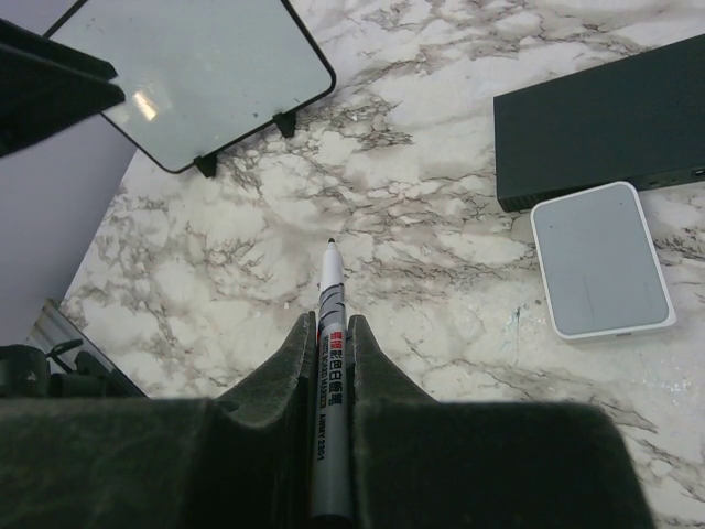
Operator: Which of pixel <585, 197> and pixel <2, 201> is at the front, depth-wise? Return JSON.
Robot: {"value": "pixel <585, 197>"}
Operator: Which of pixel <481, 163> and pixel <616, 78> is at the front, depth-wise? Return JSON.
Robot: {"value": "pixel <616, 78>"}
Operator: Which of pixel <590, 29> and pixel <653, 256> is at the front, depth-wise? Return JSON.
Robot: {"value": "pixel <653, 256>"}
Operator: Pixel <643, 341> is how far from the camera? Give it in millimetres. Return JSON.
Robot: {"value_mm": 278}
